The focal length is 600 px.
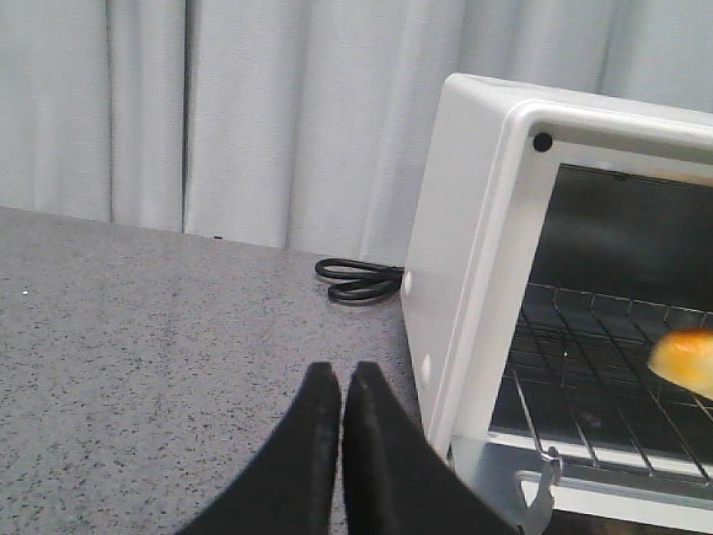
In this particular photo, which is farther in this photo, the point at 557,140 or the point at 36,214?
the point at 36,214

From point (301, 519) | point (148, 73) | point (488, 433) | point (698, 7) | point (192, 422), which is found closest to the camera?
point (301, 519)

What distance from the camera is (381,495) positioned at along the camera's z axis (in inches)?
2.83

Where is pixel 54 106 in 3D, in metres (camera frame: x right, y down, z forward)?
(-0.291, -0.155, 0.576)

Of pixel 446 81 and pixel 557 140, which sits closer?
pixel 557 140

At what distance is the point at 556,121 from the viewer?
0.244 m

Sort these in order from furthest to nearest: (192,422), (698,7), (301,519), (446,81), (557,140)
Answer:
(698,7) > (446,81) > (192,422) > (557,140) > (301,519)

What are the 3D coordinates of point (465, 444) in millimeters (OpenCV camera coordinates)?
(53, 85, 301)

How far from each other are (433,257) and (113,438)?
0.210 m

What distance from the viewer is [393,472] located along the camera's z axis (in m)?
0.077

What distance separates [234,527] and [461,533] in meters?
0.023

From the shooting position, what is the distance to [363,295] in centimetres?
53.9

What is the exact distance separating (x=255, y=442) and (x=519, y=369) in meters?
0.169

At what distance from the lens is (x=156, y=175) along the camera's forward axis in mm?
601

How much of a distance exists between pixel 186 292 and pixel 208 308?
0.106 feet

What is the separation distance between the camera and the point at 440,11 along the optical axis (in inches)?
20.83

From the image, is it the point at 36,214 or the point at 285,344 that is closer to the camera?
the point at 285,344

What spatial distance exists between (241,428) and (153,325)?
0.135m

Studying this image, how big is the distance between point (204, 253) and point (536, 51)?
0.355m

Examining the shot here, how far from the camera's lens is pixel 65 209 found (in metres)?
0.622

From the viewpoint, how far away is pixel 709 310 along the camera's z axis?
18.92 inches

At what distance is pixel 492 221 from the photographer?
0.261 meters

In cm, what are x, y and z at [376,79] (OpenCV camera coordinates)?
(1.9, -17.7, 56.3)
